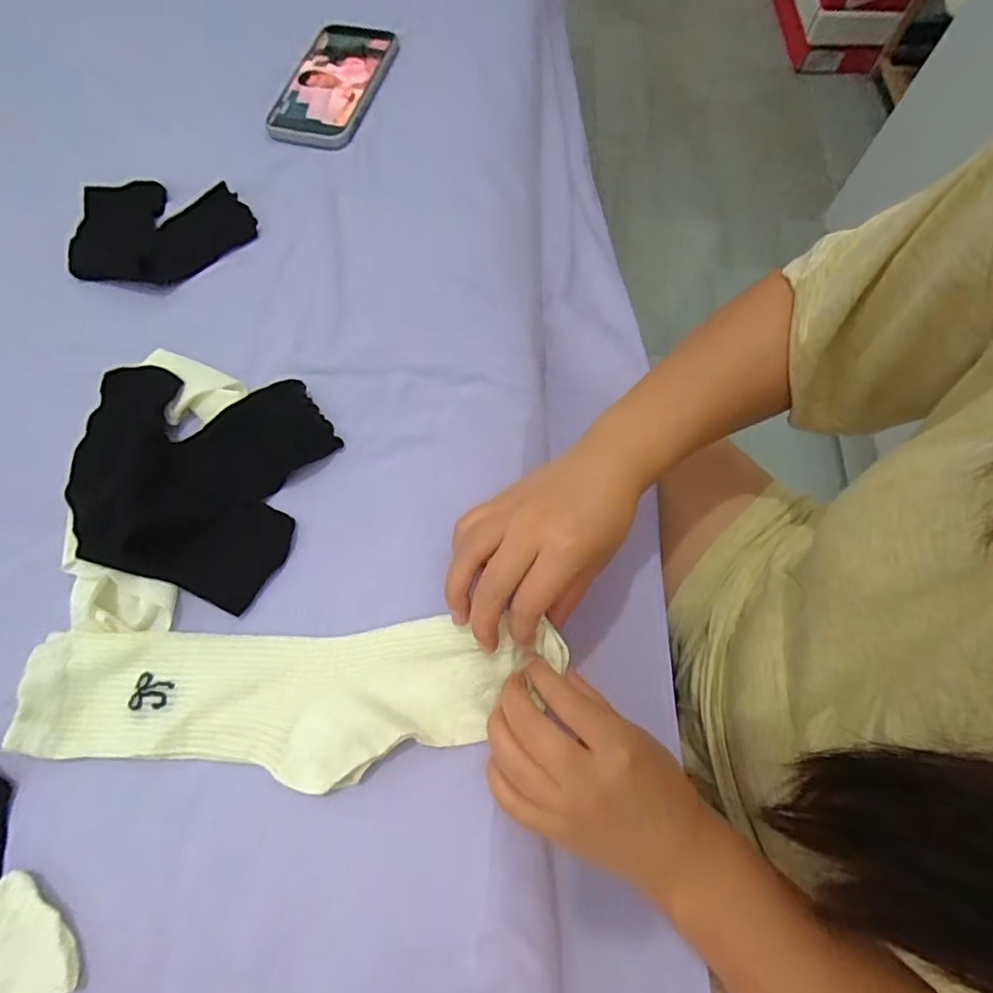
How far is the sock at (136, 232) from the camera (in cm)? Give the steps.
Edge pixels: (74, 232), (257, 236)
Physical span ≈ 14.9 cm
Span in pixels = √((257 - 74)² + (236 - 232)²) = 183 px
Focal length ≈ 540 px
Distance from the camera = focal length × physical span / span in pixels = 540 × 14.9 / 183 = 44.0 cm
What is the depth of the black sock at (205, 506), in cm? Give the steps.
Edge pixels: (73, 450), (295, 531)
Physical span ≈ 15.3 cm
Span in pixels = √((295 - 73)² + (531 - 450)²) = 236 px
Distance from the camera = focal length × physical span / span in pixels = 540 × 15.3 / 236 = 35.0 cm
